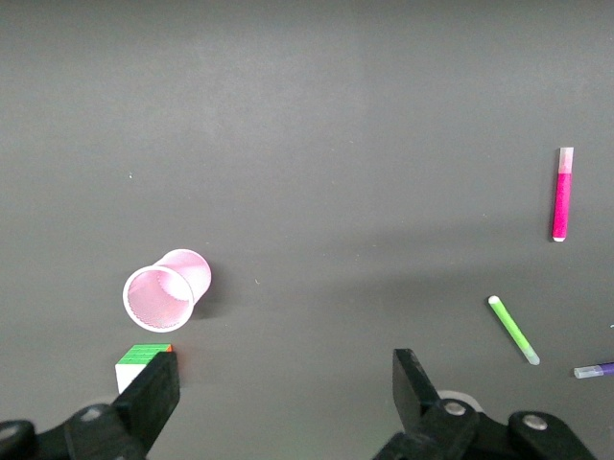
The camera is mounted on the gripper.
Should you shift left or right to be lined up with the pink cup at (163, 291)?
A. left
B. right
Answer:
A
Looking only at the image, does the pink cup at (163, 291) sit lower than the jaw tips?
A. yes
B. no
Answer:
B
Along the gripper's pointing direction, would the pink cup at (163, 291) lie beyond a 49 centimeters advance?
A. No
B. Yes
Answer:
A
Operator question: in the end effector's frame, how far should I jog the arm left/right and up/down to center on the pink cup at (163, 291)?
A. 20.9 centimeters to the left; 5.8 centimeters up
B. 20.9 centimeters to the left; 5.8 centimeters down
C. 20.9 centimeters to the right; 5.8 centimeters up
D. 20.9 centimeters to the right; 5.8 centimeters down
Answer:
B
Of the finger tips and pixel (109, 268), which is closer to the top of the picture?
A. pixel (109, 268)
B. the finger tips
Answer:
A
